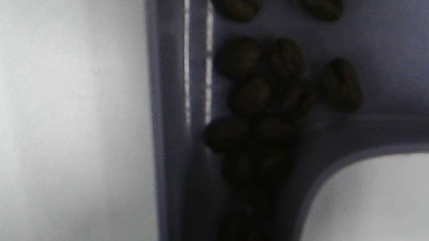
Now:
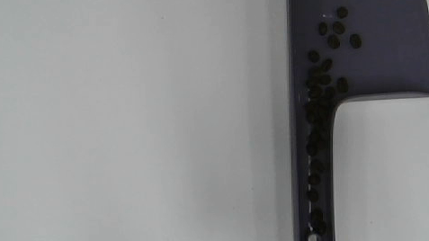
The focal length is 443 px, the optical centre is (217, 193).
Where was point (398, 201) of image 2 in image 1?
out of view
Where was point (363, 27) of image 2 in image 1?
out of view
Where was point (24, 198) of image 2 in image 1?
out of view
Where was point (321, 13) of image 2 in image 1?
out of view
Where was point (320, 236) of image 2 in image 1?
out of view
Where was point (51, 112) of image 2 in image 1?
out of view
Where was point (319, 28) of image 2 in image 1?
out of view
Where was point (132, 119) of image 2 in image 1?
out of view
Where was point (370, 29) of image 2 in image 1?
out of view
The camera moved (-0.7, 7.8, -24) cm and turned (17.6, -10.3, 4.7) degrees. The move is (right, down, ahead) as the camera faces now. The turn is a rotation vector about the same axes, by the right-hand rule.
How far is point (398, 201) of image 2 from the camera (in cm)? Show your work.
Match in image 1: out of view, so can't triangulate
Depth: about 35.2 cm
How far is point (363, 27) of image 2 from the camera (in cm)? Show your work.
Match in image 1: out of view, so can't triangulate
Depth: about 34.0 cm
